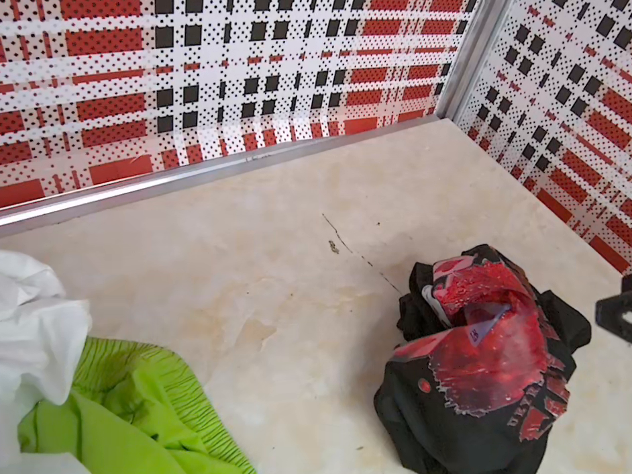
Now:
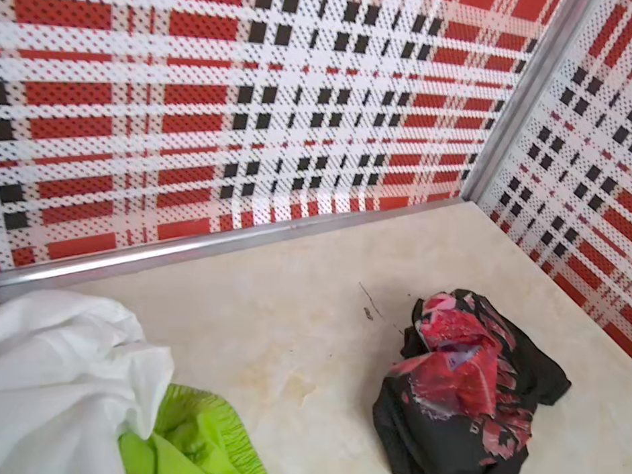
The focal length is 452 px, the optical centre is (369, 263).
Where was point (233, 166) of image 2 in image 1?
[167, 92]
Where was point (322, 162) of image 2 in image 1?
[272, 82]
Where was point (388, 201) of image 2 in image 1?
[354, 124]
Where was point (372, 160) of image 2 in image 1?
[331, 77]
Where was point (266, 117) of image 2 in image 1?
[195, 31]
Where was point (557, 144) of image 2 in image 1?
[537, 43]
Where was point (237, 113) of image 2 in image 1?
[158, 27]
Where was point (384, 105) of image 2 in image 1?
[337, 9]
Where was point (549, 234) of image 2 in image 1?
[531, 147]
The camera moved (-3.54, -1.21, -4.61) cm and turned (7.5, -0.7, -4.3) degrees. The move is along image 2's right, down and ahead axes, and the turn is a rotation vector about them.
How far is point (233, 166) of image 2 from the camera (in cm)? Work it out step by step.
Same point in image 1: (167, 92)
Lens distortion: small, but non-square pixels can throw off triangulation
Estimated depth: about 57.2 cm
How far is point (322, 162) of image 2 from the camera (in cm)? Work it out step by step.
Same point in image 1: (272, 82)
Lens distortion: small, but non-square pixels can throw off triangulation
Estimated depth: about 65.7 cm
